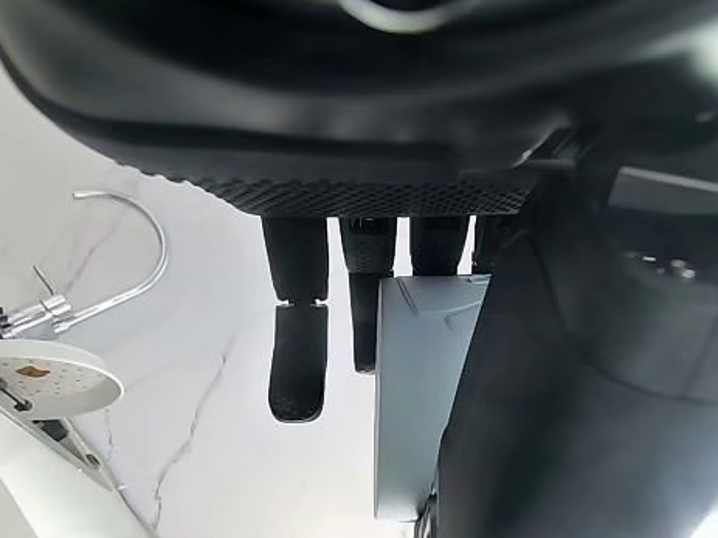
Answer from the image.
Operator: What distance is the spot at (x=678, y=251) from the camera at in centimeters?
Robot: around 5.1 centimeters
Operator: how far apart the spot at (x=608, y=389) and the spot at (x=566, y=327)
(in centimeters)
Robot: around 1.0 centimeters
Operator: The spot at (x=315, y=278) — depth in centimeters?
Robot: around 15.1 centimeters
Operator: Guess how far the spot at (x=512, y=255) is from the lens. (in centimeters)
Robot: around 6.5 centimeters
